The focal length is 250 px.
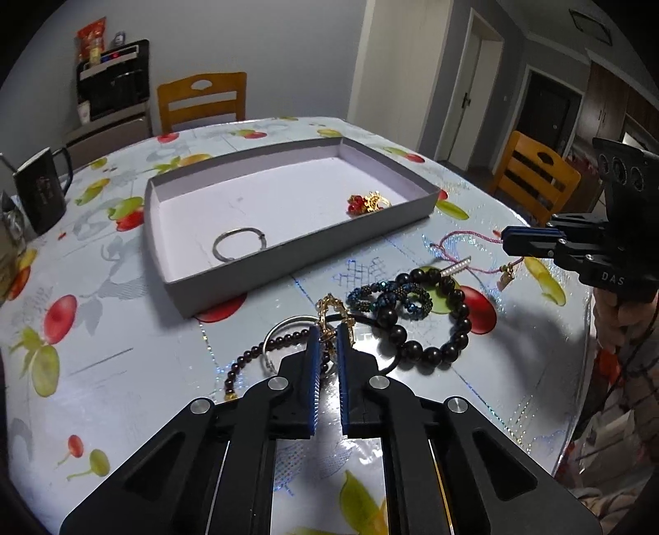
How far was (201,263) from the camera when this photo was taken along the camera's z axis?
19.1 cm

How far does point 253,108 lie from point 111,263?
4.533 feet

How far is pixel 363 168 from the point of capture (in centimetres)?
35.3

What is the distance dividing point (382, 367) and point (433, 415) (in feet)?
0.280

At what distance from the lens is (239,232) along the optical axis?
0.733 ft

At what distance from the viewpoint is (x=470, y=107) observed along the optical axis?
240.0 cm

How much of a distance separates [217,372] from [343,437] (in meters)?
0.083

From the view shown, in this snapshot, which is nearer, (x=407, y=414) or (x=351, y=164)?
(x=407, y=414)

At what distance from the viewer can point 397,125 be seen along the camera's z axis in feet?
6.425

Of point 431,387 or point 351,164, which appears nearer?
point 431,387

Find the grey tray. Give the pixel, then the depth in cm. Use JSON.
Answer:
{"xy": [416, 212], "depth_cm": 26.0}

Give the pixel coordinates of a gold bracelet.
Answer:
(332, 310)

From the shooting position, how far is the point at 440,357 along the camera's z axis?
150 millimetres

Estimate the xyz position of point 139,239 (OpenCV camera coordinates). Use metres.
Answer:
(-0.195, -0.034, 0.205)

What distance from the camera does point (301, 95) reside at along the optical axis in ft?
4.169

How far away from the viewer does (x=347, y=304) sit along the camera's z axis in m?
0.185

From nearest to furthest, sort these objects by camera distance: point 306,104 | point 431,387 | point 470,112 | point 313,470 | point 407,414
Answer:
point 407,414 → point 313,470 → point 431,387 → point 306,104 → point 470,112

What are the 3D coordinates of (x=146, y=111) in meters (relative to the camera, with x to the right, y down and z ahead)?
(-0.738, -0.648, 0.660)

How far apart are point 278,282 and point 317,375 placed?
0.112m
